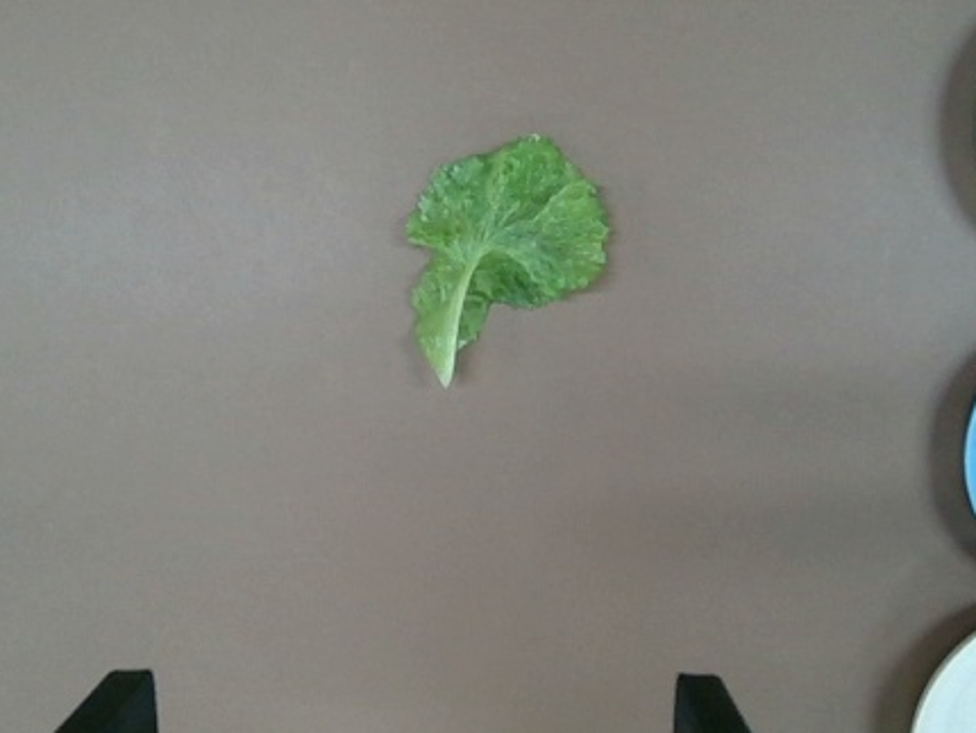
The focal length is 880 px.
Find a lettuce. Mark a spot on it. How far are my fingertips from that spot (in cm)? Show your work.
Where the fingertips would meet: at (415, 723), depth ≈ 16.4 cm
Lettuce: at (511, 221), depth ≈ 57.9 cm
Forward = object depth - fingertip depth = 57.9 - 16.4 = 41.5 cm
Right of the fingertips ≈ 3.8 cm
Down from the fingertips ≈ -17.4 cm
Distance = √(forward² + right² + down²) = √(41.5² + 3.8² + (-17.4)²) = 45.2 cm
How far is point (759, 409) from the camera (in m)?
0.602
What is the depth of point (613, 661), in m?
0.622
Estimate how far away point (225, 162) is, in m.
0.593
